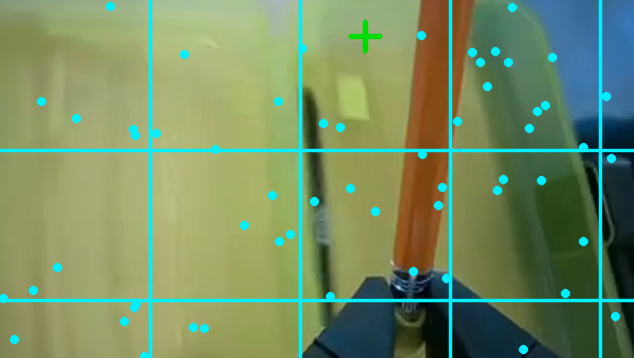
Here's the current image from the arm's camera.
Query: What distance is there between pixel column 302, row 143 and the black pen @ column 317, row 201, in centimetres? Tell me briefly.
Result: approx 2.9 cm
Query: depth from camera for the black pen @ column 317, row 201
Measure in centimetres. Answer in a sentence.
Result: It's about 24.2 cm away.
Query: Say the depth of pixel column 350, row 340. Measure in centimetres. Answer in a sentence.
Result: The depth is 7.4 cm.
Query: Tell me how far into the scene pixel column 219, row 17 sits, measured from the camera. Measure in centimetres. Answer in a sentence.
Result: That's 27.1 cm.
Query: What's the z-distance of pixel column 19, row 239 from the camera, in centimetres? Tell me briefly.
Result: 20.7 cm, roughly.
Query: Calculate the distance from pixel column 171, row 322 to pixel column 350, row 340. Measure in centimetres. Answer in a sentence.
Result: I get 15.3 cm.
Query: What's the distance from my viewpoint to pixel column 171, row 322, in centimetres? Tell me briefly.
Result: Depth: 21.0 cm.
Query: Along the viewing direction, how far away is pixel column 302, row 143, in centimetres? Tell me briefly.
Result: Looks like 25.0 cm.
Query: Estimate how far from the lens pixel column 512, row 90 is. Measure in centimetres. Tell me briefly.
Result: Around 28.1 cm.
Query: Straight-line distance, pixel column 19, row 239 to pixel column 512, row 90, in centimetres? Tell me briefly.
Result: Close to 24.0 cm.
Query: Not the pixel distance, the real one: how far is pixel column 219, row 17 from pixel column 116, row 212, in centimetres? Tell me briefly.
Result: Approximately 11.2 cm.
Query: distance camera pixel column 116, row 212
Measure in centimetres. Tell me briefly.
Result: Roughly 22.0 cm.
